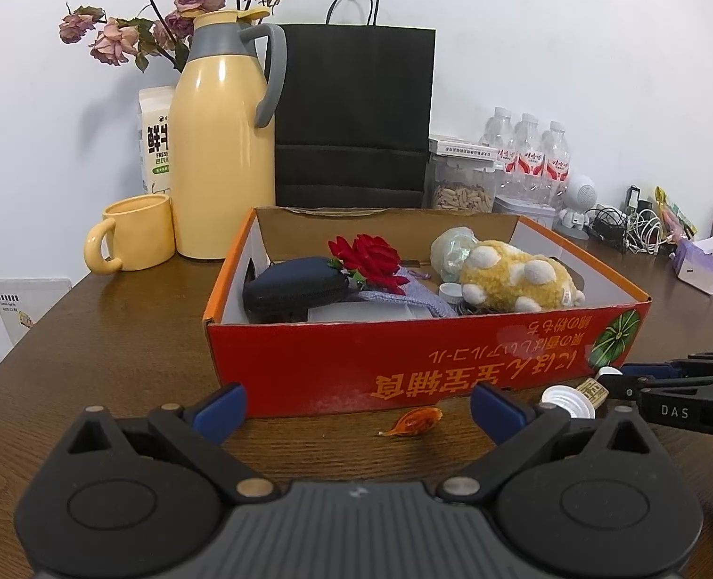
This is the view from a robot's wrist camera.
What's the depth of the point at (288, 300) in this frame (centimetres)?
The point at (288, 300) sits 22.5 centimetres from the camera.
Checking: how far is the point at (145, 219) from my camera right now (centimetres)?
The z-distance from the camera to the point at (145, 219) is 36.1 centimetres.
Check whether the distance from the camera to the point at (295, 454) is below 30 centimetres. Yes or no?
Yes
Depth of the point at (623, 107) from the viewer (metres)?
The point at (623, 107) sits 0.558 metres from the camera.
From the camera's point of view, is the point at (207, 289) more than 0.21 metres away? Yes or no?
Yes
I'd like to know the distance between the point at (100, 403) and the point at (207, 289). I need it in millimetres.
The vector from the point at (100, 403) to the point at (207, 289) has a length of 176 millimetres.
